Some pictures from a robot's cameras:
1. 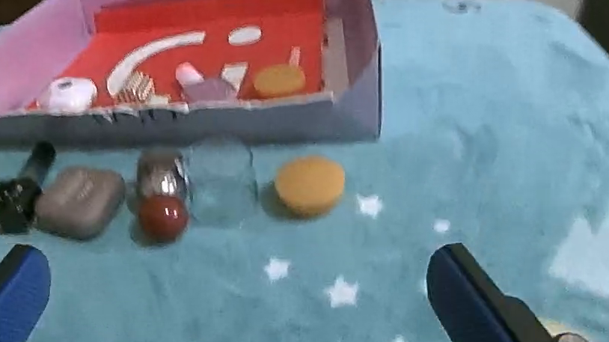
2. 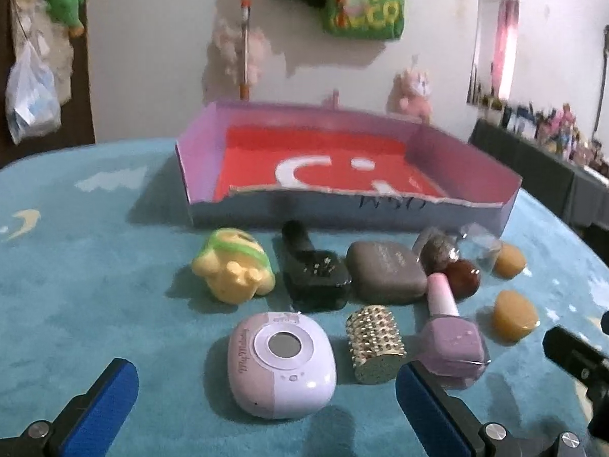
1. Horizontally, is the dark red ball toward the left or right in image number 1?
Left.
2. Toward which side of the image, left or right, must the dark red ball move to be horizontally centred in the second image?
Left.
